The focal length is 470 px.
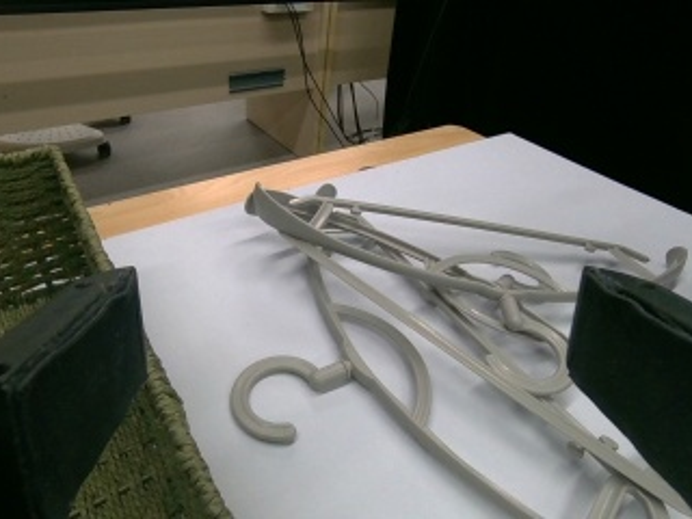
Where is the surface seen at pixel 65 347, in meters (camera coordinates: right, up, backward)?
(-0.039, -0.012, -0.063)

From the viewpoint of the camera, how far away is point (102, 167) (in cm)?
169.7

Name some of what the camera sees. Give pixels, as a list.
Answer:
- hangers [433, 284]

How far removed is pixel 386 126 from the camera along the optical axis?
174.3cm

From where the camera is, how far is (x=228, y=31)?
4.697ft

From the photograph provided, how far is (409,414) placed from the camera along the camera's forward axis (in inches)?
11.72

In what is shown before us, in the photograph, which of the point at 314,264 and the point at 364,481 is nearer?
the point at 364,481

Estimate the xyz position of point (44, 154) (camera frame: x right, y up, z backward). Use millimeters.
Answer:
(-198, 69, -291)

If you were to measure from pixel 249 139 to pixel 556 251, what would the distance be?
1.744 m

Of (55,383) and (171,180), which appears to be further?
(171,180)

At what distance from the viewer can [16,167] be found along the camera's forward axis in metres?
0.287

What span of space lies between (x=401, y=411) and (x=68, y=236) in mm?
267

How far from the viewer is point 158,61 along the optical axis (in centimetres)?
135.0

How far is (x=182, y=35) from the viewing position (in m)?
1.351

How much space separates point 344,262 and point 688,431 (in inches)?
14.24

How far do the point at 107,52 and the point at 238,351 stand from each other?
49.53 inches

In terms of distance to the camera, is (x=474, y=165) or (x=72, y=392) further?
(x=474, y=165)

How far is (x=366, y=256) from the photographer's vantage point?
379 millimetres
